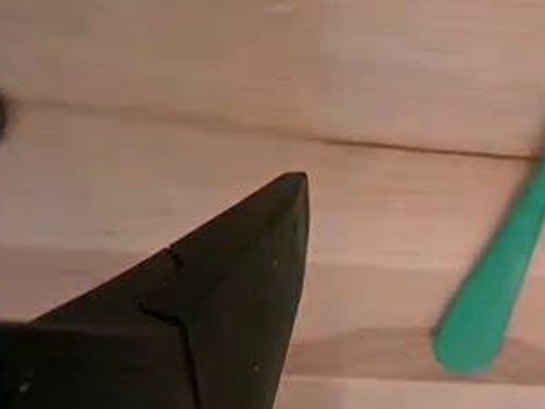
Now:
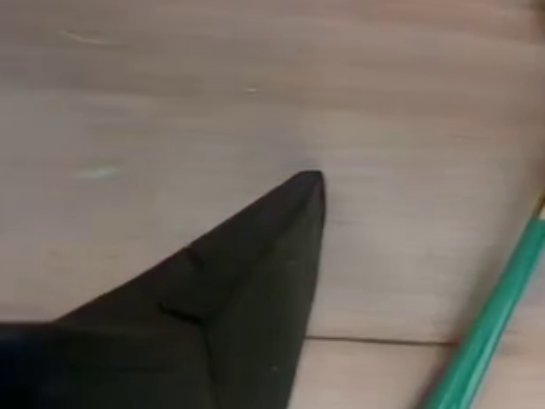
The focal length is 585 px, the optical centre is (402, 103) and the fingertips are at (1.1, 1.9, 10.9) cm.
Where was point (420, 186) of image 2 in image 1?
[520, 23]
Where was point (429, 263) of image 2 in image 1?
[522, 88]
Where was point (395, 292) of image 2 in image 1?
[494, 112]
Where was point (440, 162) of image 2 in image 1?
[536, 3]
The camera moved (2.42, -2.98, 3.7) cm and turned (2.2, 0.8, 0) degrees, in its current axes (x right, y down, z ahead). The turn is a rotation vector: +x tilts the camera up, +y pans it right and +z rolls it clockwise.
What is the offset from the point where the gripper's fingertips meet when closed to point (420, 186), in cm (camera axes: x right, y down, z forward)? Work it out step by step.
Same point in image 1: (520, 23)
Lens distortion: small
With the camera's turn undone = (520, 23) rotated by (-2.2, -0.8, 0) degrees = (511, 46)
Disparity in y = 46 − 186 = -140 px
Pixels from centre = 46 − 103 = -57 px
Depth = (focal length × move down − pixels from centre × move ahead) / disparity = (585 × (-2.98) − (-57) × 3.7) / (-140) = (-1743.3 − (-210.9)) / (-140) = -1532.4 / (-140) = 10.9 cm
Right of the camera = (x − centre x) × depth / focal length = (420 − 402) × 10.9 / 585 = 0.3 cm
Down from the camera = (y − centre y) × depth / focal length = (186 − 103) × 10.9 / 585 = 1.5 cm
Offset = (right, down, depth) − fingertips = (0.3, 1.5, 10.9) − (1.1, 1.9, 10.9) = (-0.8, -0.4, 0.0) cm
Would the fingertips close on that exact spot? yes
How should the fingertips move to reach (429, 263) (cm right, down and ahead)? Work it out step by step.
Same point in image 1: (522, 88)
Lens distortion: small
With the camera's turn undone = (522, 88) rotated by (-2.2, -0.8, 0) degrees = (513, 110)
Disparity in y = 110 − 263 = -153 px
Pixels from centre = 110 − 103 = 7 px
Depth = (focal length × move down − pixels from centre × move ahead) / disparity = (585 × (-2.98) − 7 × 3.7) / (-153) = (-1743.3 − 25.9) / (-153) = -1769.2 / (-153) = 11.6 cm
Right of the camera = (x − centre x) × depth / focal length = (429 − 402) × 11.6 / 585 = 0.5 cm
Down from the camera = (y − centre y) × depth / focal length = (263 − 103) × 11.6 / 585 = 3.2 cm
Offset = (right, down, depth) − fingertips = (0.5, 3.2, 11.6) − (1.1, 1.9, 10.9) = (-0.6, 1.3, 0.7) cm
Would the fingertips close on that exact spot? maybe
